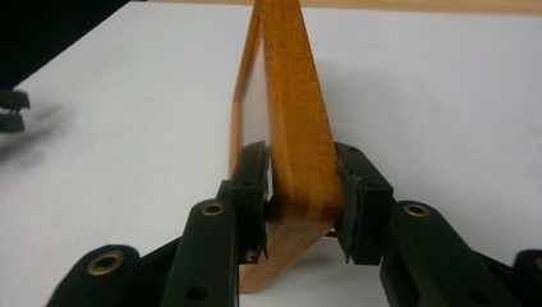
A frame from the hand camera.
* **point (x=288, y=189) camera range (mm):** 84
* **point (x=440, y=113) camera range (mm):** 211
* **point (x=485, y=244) camera range (mm):** 153
* **point (x=488, y=168) camera range (mm):** 177
* **point (x=352, y=170) camera range (mm):** 83
* **point (x=372, y=62) camera range (mm):** 265
* **point (x=288, y=189) → point (x=504, y=129) length (mm):** 189
* **viewer distance to point (x=504, y=129) (mm):** 189
